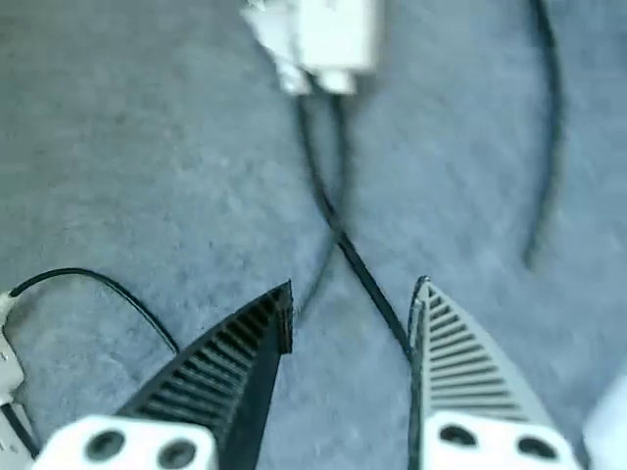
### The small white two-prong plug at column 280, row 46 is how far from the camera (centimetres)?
approximately 18.4 cm

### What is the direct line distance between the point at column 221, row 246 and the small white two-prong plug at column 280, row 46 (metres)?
approximately 0.094 m

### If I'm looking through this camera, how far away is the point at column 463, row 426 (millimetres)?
approximately 76 mm

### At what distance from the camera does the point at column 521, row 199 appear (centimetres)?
approximately 16.5 cm

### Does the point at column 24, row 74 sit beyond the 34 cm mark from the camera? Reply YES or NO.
NO

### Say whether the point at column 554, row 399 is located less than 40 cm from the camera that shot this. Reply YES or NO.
YES

